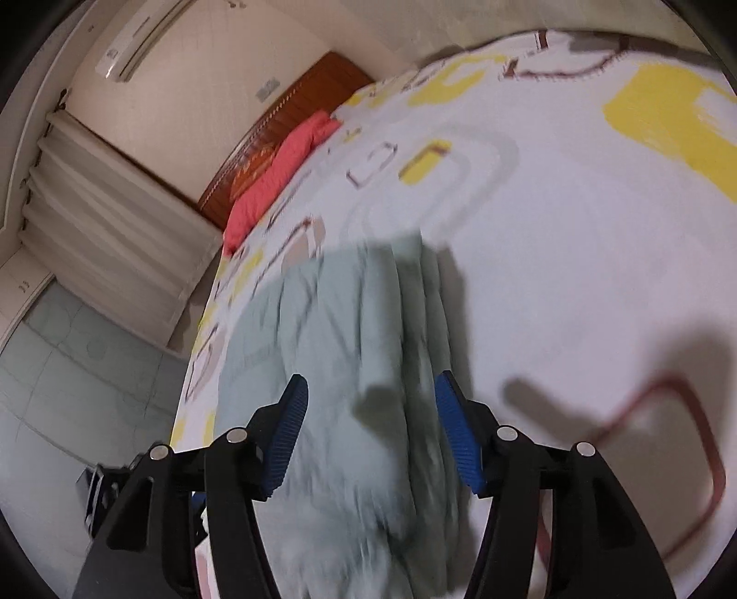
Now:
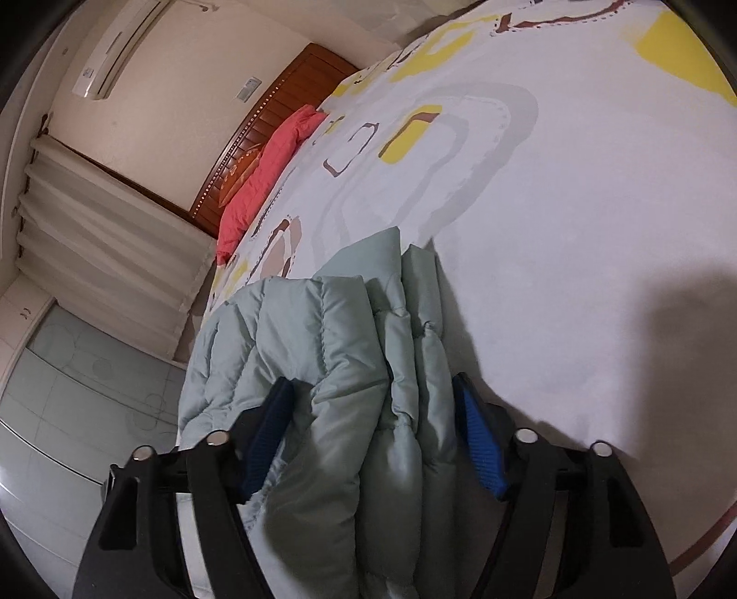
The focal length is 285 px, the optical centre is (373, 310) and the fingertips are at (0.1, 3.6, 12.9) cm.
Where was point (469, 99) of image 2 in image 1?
[474, 142]
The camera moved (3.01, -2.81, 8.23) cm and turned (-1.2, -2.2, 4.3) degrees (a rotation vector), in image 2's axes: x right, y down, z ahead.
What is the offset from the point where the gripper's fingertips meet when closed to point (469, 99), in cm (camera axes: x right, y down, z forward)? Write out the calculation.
In image 1: (474, 142)
Lens distortion: too large to triangulate
Depth by eye ≈ 19.6 cm
Right of the camera ≈ 8.8 cm
Down from the camera ≈ -19.3 cm
Offset = (right, down, depth) - fingertips = (8.8, -19.3, 19.6) - (0.1, 3.6, 12.9) = (8.7, -22.9, 6.7) cm
Between the fingers? no
